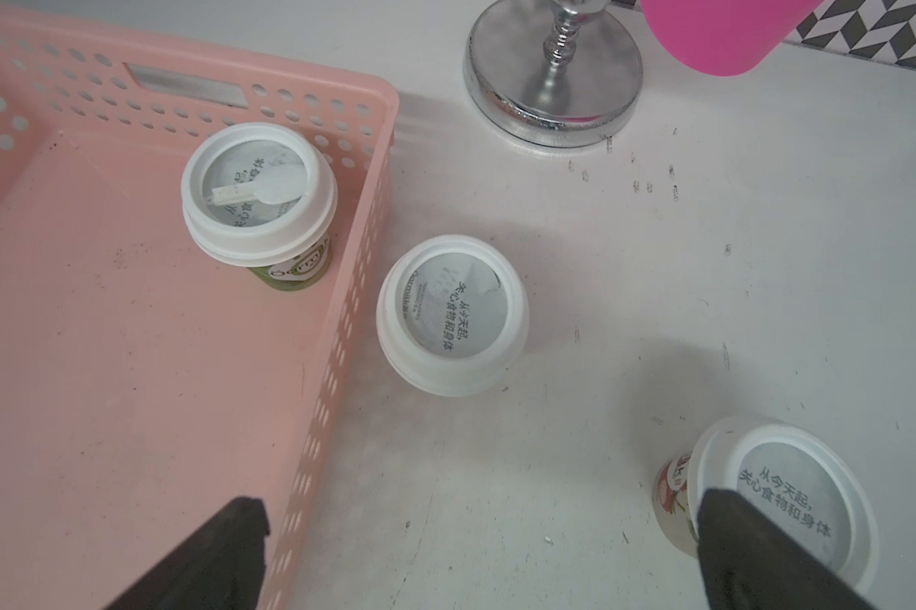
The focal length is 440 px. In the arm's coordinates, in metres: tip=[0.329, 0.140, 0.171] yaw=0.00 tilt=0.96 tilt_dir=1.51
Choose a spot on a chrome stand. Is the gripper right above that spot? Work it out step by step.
Chrome stand: pixel (553, 73)
Spot straight below the gripper: (433, 511)
Error right in the picture ≈ 0.088 m
Error up in the picture ≈ 0.289 m
Picture right, in the arm's axes = (cos(yaw), sin(yaw)) = (cos(0.00), sin(0.00)) = (1.000, 0.000)
Picture up, in the arm's axes = (-sin(yaw), cos(yaw)) = (0.000, 1.000)
Move = error right × picture right + error up × picture up = 0.088 × (1.000, 0.000) + 0.289 × (0.000, 1.000) = (0.088, 0.289) m
Goal = tip + move = (0.329, 0.140) + (0.088, 0.289) = (0.417, 0.429) m
Distance to move = √(0.088² + 0.289²) = 0.302 m
Lined up (within 0.02 m)? 0.302 ≥ 0.02, so no
